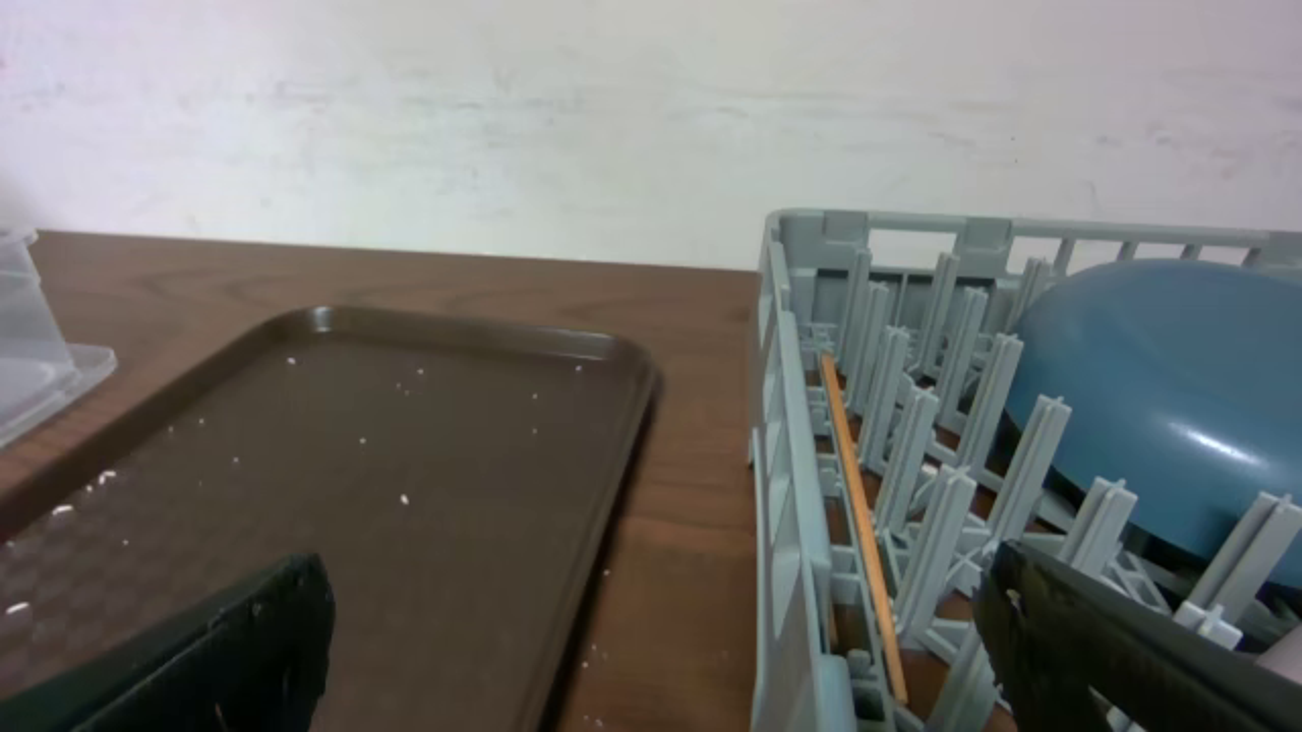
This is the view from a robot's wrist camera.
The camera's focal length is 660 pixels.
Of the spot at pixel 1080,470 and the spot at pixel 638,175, the spot at pixel 638,175 is higher.
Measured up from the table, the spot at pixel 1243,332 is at 10.7cm.
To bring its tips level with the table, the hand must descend 16.8cm.
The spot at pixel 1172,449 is 8.4cm above the table.
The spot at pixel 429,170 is 7.9cm above the table.
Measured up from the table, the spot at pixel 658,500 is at 0.0cm.
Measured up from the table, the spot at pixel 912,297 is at 4.8cm.
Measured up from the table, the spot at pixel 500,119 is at 12.6cm.
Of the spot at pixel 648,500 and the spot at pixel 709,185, the spot at pixel 709,185 is higher.
